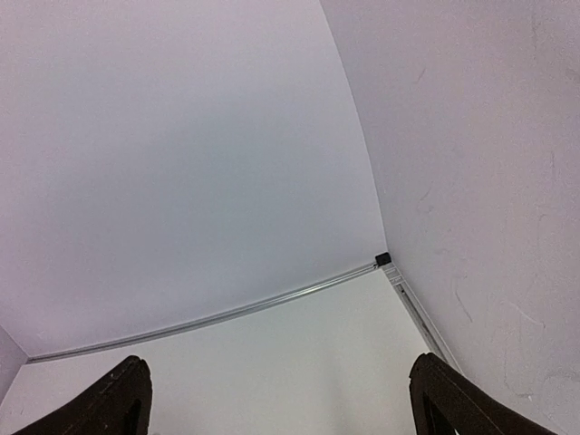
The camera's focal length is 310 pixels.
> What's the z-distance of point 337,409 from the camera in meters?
0.369 m.
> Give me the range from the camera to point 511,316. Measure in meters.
0.224 m.
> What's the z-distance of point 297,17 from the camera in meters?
0.427 m.
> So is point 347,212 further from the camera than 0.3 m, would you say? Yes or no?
Yes.
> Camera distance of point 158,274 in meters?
0.623 m.
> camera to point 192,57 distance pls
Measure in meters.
0.441 m.
